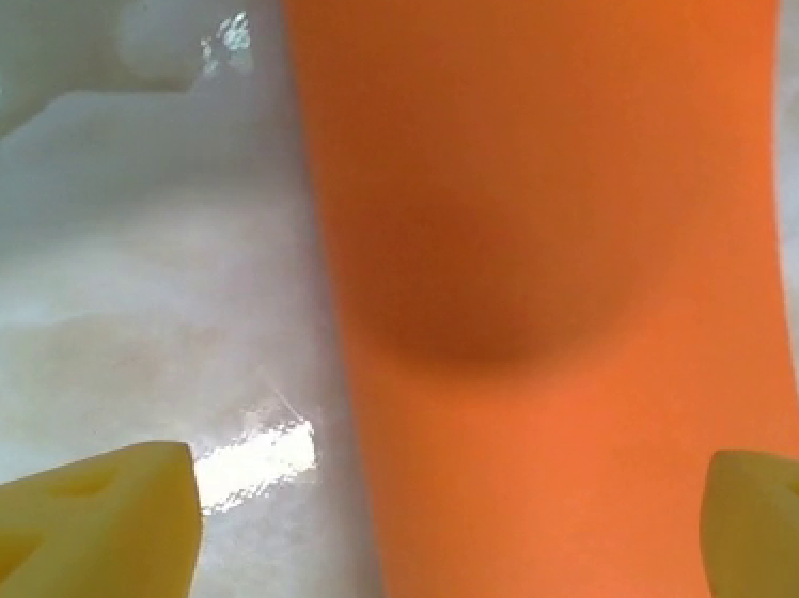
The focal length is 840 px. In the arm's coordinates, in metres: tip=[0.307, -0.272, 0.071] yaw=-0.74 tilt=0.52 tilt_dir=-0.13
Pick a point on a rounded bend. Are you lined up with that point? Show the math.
Rounded bend: at (524, 197)
Going straight down, the gripper lands at: (314, 330)
Error right in the image ≈ 0.034 m
Error up in the image ≈ 0.023 m
Image right, in the arm's axes = (cos(yaw), sin(yaw)) = (cos(-0.74), sin(-0.74)) = (0.738, -0.674)
Image up, in the arm's axes = (-sin(yaw), cos(yaw)) = (0.674, 0.738)
Move = error right × image right + error up × image up = 0.034 × (0.738, -0.674) + 0.023 × (0.674, 0.738) = (0.041, -0.006) m
Goal = tip + move = (0.307, -0.272) + (0.041, -0.006) = (0.348, -0.278) m
Length of the move = √(0.041² + (-0.006)²) = 0.041 m
Lined up (within 0.02 m)? 0.041 ≥ 0.02, so no
